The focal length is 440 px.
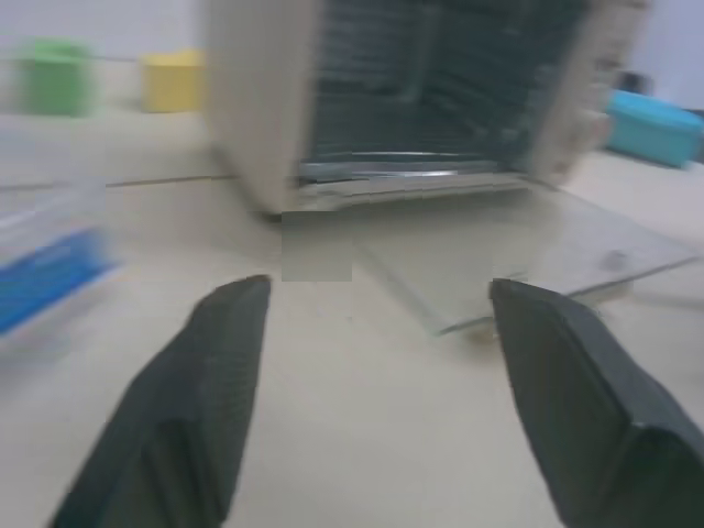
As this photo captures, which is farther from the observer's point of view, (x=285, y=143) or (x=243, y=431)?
(x=285, y=143)

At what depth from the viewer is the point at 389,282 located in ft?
0.917

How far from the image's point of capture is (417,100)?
18.49 inches

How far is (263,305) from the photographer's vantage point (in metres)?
0.098

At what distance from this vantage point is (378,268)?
0.291 meters

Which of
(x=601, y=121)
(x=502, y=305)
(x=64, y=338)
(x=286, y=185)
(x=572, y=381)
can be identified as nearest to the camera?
(x=572, y=381)

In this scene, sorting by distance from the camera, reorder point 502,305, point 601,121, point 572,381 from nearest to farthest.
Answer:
1. point 572,381
2. point 502,305
3. point 601,121

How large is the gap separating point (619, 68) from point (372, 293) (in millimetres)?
270

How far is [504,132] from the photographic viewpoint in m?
0.386

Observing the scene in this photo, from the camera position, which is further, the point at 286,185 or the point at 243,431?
the point at 286,185

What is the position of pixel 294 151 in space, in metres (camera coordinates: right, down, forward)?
(-0.035, -0.069, 0.263)

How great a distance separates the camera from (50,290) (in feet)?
0.585

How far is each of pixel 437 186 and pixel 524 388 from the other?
24.5 centimetres

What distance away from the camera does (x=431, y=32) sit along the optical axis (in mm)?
432

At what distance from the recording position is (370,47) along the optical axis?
0.422 meters

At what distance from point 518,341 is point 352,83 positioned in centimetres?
40.4

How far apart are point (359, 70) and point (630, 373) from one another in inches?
16.73

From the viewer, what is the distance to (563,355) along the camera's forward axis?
7.0 cm

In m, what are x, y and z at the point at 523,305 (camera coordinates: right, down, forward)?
(0.034, 0.008, 0.086)

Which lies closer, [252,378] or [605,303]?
[252,378]

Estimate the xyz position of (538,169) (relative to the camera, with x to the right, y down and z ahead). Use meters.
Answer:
(0.153, -0.079, 0.355)

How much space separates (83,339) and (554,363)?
203 mm
